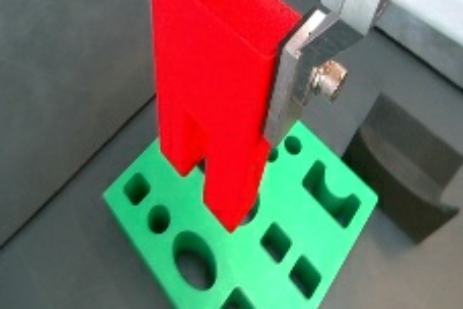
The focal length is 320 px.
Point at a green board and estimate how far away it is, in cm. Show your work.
Position in the image: (258, 287)
Edge pixels: (173, 304), (328, 148)
Apparent span = √((328 - 173)² + (304 - 148)²) = 220 px
True span ≈ 22.9 cm
Distance from the camera = focal length · true span / apparent span = 320 · 22.9 / 220 = 33.3 cm
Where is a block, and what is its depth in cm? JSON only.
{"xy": [218, 35], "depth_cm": 12.2}
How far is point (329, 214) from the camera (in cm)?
39.5
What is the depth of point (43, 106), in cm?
39.7
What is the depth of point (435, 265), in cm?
38.4
